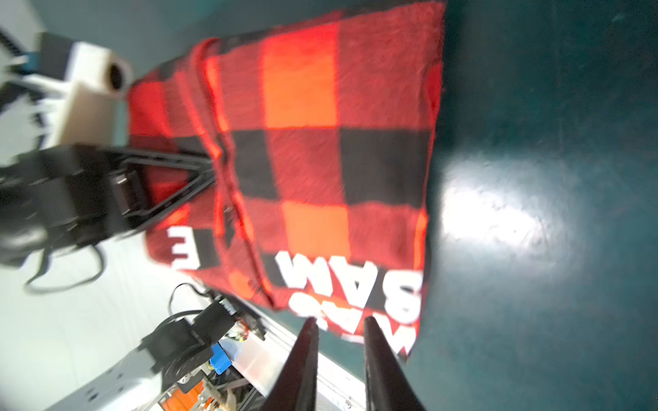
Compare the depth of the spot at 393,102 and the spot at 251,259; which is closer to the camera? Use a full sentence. Comparing the spot at 393,102 with the spot at 251,259, the nearer to the camera is the spot at 393,102.
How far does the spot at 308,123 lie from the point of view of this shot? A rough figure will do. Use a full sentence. The spot at 308,123 sits 115 millimetres from the camera.
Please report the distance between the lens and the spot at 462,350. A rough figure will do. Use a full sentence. Relative to the camera, the spot at 462,350 sits at a depth of 173 millimetres.
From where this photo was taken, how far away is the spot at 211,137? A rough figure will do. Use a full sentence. The spot at 211,137 lies at roughly 155 millimetres from the camera.
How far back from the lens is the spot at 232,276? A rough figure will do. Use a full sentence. The distance from the camera to the spot at 232,276 comes out to 197 millimetres.
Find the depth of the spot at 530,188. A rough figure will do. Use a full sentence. Seen from the camera, the spot at 530,188 lies at a depth of 106 millimetres.
